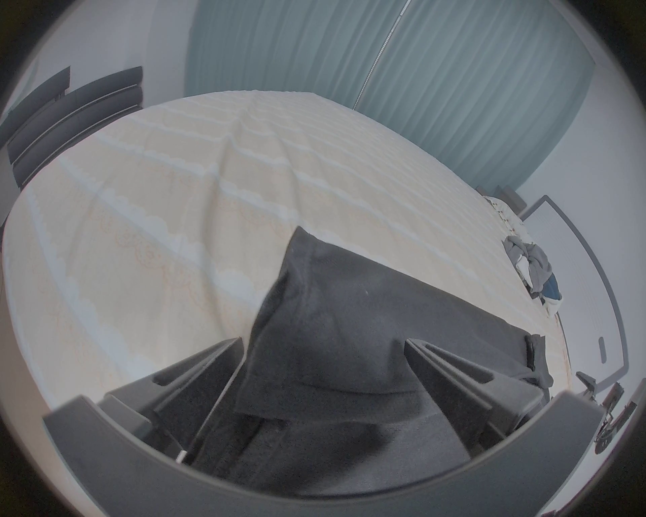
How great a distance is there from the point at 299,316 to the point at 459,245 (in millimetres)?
309

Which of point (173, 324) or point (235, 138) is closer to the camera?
point (173, 324)

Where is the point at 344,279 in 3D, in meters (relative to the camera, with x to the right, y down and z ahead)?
(0.016, 0.015, 0.127)

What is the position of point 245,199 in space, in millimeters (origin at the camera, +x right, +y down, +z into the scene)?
(-69, -53, 143)

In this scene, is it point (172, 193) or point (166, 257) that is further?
point (172, 193)

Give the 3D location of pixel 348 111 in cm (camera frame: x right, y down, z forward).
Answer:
(13.6, -77.4, 73.4)

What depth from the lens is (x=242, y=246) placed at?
11.8 centimetres

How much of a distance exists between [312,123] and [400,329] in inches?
17.41

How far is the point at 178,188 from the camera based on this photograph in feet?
0.399

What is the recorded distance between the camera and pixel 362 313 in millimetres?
116

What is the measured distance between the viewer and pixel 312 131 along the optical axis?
30.9 cm

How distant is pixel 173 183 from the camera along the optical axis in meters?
0.123

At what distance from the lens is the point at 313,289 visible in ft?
0.369

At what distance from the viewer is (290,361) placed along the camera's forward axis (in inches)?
3.35

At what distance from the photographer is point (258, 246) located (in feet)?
0.403

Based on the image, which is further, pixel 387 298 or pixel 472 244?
pixel 472 244

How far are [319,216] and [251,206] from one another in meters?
0.064

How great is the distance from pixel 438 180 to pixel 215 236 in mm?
653

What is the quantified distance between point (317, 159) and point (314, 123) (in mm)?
219

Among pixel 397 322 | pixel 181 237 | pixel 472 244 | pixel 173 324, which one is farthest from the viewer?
pixel 472 244

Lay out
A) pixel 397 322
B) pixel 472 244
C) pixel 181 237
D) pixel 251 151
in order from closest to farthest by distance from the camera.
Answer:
1. pixel 181 237
2. pixel 397 322
3. pixel 251 151
4. pixel 472 244

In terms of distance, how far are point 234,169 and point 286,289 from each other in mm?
141

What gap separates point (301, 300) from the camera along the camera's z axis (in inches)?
4.15
